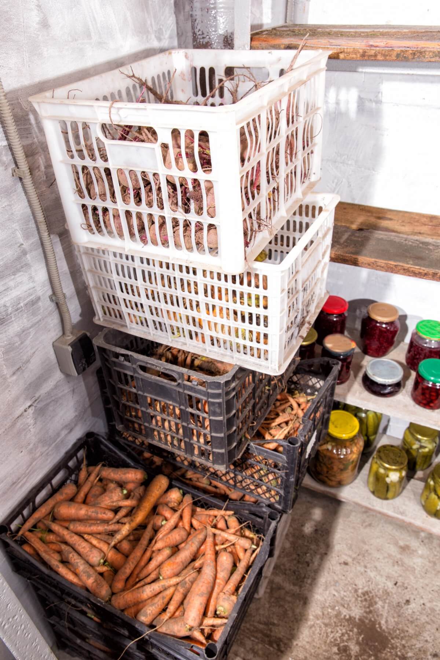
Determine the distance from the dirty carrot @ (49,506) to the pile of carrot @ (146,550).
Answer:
It's about 22.1 cm.
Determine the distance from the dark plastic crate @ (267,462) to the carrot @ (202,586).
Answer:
It's about 28.3 cm.
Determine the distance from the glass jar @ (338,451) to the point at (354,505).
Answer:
It's about 20.3 cm.
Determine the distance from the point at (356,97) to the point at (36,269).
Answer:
It's about 84.4 cm.
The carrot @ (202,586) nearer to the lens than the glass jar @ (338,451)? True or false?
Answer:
true
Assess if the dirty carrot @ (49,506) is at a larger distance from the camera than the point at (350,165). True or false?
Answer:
false
